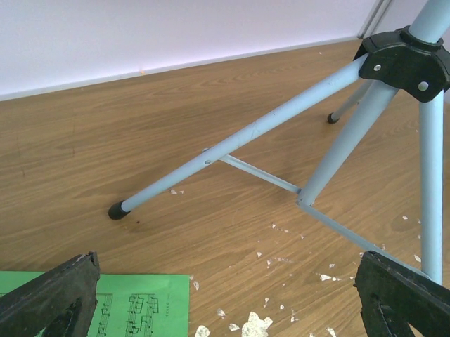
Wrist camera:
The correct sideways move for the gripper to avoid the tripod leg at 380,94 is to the left.
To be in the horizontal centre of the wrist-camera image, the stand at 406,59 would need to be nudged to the left.
